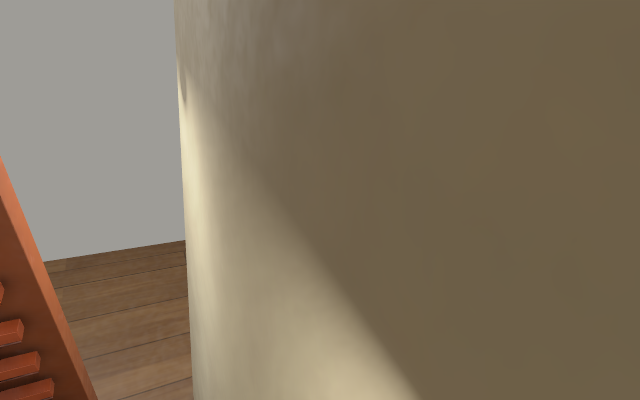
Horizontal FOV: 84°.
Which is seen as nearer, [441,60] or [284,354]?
[441,60]

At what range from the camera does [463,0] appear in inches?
4.76

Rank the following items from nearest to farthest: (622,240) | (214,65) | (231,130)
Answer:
(622,240)
(231,130)
(214,65)

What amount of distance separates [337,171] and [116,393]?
7.332ft

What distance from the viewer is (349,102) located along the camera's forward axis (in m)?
0.19

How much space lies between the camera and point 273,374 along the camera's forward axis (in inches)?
15.60

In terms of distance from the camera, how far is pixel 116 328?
2144 mm

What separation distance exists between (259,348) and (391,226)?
339 mm

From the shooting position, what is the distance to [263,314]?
1.330 feet

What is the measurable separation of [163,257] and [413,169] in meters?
2.79

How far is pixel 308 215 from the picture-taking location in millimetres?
259

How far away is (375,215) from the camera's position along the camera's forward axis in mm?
182

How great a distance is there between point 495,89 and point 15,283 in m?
0.82

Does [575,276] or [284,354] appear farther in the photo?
[284,354]

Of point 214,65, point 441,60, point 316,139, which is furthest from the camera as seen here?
point 214,65

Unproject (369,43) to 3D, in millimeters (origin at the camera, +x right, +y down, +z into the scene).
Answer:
(24, -75, 170)

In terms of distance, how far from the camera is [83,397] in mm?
917

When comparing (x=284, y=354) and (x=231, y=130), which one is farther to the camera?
(x=231, y=130)

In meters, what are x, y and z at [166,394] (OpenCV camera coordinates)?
(-0.827, 1.048, 1.911)

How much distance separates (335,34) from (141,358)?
7.651ft

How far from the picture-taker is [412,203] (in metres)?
0.16

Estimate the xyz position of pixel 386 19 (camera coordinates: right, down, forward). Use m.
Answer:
(0.030, -0.080, 0.157)
